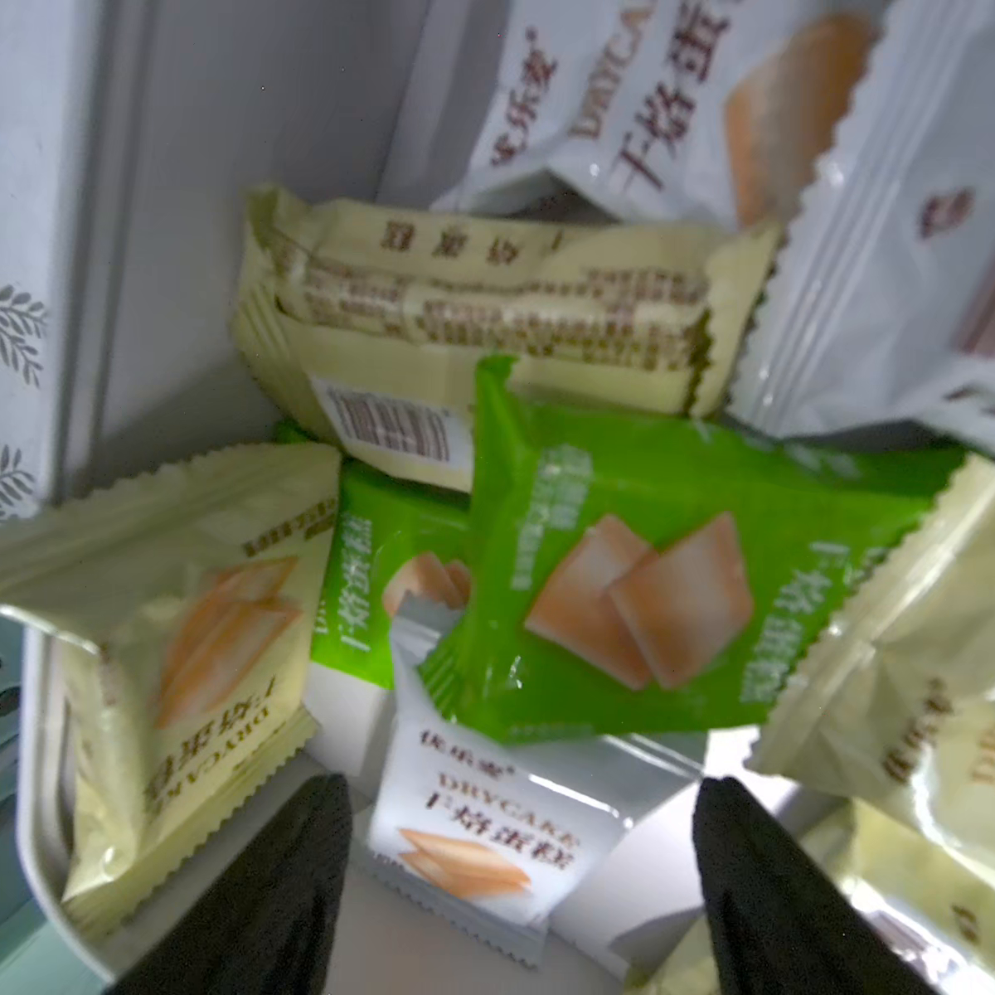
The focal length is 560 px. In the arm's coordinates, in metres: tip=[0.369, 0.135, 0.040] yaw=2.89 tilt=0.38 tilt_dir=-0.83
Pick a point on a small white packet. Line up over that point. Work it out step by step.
Small white packet: pixel (487, 827)
Spot straight below the gripper: (531, 803)
Gap right in the picture ≈ -0.010 m
Gap up in the picture ≈ -0.011 m
Picture right, in the arm's axes = (cos(yaw), sin(yaw)) = (cos(2.89), sin(2.89)) = (-0.969, 0.249)
Picture up, in the arm's axes = (-sin(yaw), cos(yaw)) = (-0.249, -0.969)
Move = gap right · picture right + gap up · picture up = -0.010 · (-0.969, 0.249) + (-0.011) · (-0.249, -0.969) = (0.012, 0.008) m
Target = tip + move = (0.369, 0.135) + (0.012, 0.008) = (0.381, 0.143) m
Length of the move = √(0.012² + 0.008²) = 0.014 m
Lined up before the move (within 0.02 m)? 0.014 < 0.02, so yes
